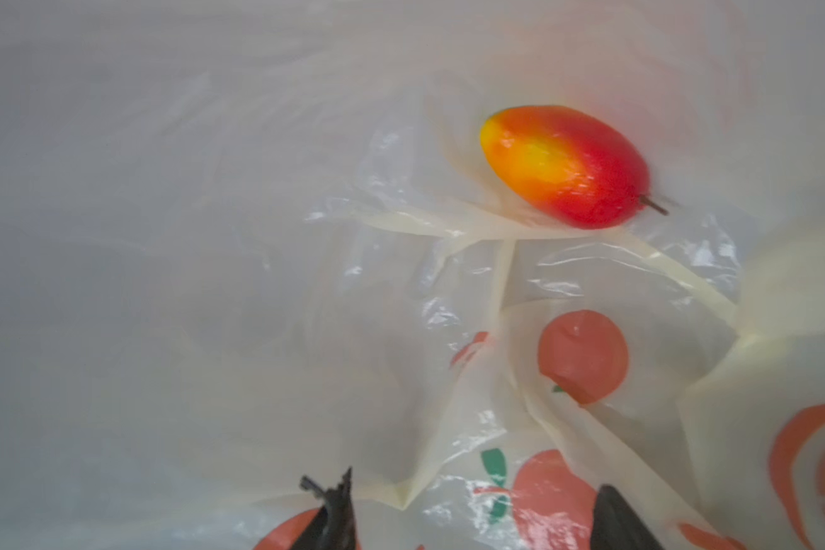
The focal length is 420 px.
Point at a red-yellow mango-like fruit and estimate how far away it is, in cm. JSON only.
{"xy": [567, 165], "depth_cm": 21.3}
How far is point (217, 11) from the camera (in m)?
0.382
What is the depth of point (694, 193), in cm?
22.6
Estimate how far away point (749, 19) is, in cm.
26.3
